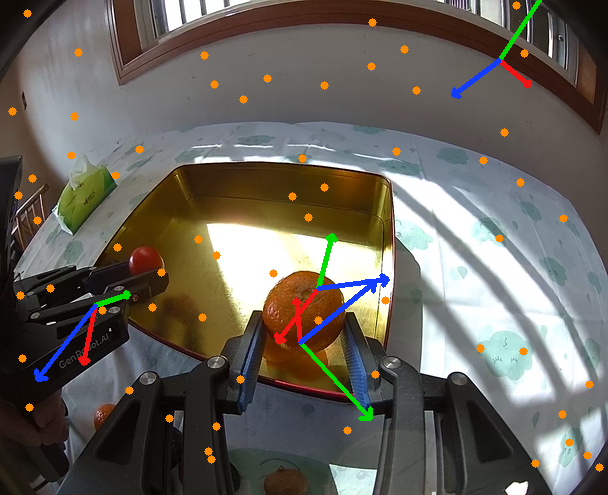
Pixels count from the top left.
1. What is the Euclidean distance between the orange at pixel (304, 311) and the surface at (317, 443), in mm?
~92 mm
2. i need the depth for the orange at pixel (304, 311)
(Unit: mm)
~100 mm
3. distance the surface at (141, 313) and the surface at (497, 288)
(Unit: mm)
~332 mm
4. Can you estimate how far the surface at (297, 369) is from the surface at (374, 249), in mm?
~119 mm
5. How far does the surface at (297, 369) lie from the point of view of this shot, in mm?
~142 mm
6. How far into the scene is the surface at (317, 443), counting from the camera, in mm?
~111 mm
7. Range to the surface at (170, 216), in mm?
~245 mm
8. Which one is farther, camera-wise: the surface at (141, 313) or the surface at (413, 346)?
the surface at (141, 313)
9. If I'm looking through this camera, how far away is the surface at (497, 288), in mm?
~163 mm
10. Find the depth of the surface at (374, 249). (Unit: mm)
~200 mm
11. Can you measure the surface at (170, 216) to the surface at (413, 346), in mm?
~280 mm
